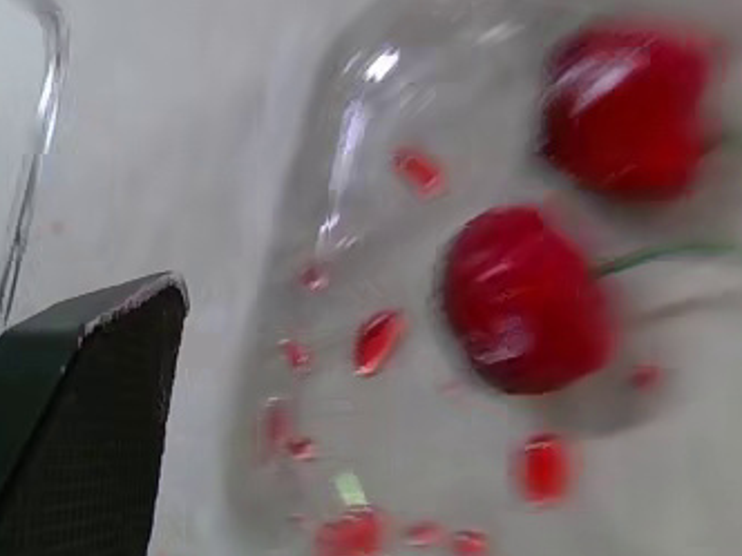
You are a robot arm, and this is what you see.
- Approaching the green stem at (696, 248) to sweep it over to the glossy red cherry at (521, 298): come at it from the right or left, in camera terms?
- right
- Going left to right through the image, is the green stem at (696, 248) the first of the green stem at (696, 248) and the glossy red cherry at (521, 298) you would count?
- no
